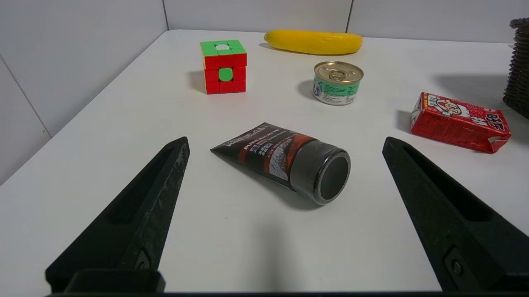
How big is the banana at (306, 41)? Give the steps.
Real size ≈ 18.0 cm
Edges: (265, 39), (360, 45)
Apparent size = √((360 − 265)² + (45 − 39)²) = 95 px
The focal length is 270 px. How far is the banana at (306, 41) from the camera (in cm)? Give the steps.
Distance from the camera = focal length × real size / apparent size = 270 × 18.0 / 95 = 51.2 cm
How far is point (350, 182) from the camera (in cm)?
25.0
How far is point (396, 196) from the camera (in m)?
0.239
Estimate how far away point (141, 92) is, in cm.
37.4
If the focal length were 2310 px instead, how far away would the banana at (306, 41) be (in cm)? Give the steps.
Distance from the camera = focal length × real size / apparent size = 2310 × 18.0 / 95 = 437.7 cm
